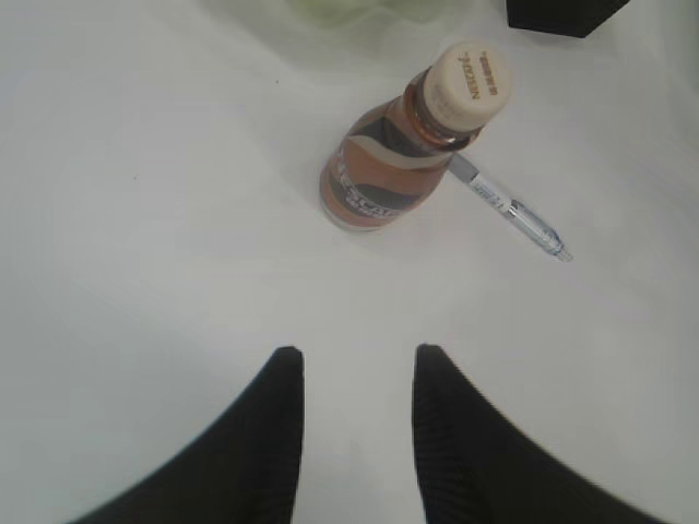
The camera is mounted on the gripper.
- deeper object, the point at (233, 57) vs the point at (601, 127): the point at (601, 127)
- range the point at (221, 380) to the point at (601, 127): 0.350 metres
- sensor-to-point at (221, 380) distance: 0.317 metres
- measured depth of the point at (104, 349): 0.303 metres
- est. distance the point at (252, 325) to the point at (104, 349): 0.083 metres
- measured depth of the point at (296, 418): 0.107 metres
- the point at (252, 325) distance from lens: 0.328 metres
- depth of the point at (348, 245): 0.356 metres
